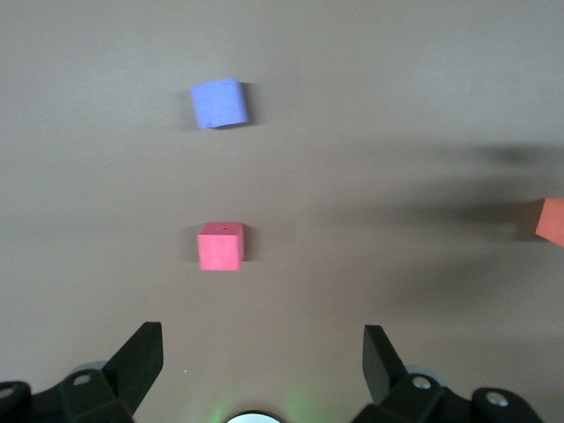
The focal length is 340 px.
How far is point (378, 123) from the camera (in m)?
0.525
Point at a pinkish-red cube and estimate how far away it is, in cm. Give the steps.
Position in the image: (220, 245)
Edge pixels: (223, 222), (223, 270)
Apparent size = 270 - 222 = 48 px
Physical size ≈ 7.9 cm
Depth = focal length · physical size / apparent size = 340 · 7.9 / 48 = 56.0 cm
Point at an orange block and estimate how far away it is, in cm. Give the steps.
Position in the image: (551, 220)
Edge pixels: (549, 198), (549, 241)
Apparent size = 241 - 198 = 43 px
Physical size ≈ 6.9 cm
Depth = focal length · physical size / apparent size = 340 · 6.9 / 43 = 54.6 cm
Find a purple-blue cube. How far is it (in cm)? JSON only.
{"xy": [218, 102], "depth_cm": 46.4}
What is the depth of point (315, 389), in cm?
66.5
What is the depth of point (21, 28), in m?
0.493
